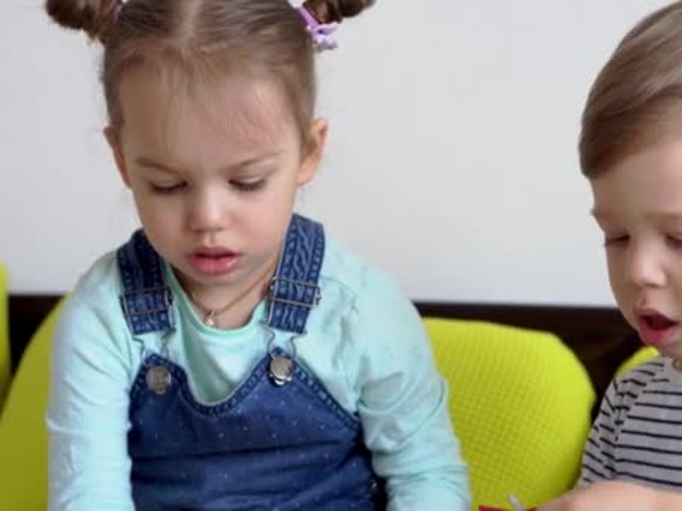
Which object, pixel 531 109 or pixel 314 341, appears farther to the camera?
pixel 531 109

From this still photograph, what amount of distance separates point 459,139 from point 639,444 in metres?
0.66

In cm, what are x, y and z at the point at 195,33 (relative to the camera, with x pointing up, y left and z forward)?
(19, 13, 105)

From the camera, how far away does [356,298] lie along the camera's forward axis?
3.87 ft

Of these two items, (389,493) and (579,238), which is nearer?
(389,493)

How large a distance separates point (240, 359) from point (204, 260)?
0.39ft

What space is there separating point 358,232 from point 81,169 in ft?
1.46

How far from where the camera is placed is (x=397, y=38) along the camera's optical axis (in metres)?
1.61

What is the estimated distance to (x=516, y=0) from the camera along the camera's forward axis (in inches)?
60.4

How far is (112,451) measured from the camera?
1.17m

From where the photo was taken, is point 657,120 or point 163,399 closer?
point 657,120

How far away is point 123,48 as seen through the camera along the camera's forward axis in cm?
107

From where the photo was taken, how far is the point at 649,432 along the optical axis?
1.02 metres

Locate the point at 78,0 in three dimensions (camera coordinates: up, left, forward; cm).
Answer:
(23, 24, 111)

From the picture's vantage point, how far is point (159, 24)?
1060 millimetres

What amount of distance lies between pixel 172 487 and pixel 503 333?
0.48 metres

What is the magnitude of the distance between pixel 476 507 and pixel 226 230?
0.49 meters

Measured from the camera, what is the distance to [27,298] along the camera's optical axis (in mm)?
1835

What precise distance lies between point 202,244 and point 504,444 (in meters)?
0.49

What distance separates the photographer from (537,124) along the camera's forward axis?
1.55 m

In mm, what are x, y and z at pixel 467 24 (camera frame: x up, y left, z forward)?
(301, -165, 1569)

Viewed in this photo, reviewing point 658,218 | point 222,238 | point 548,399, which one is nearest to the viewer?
point 658,218

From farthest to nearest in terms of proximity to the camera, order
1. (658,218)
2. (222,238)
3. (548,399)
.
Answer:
(548,399) > (222,238) > (658,218)
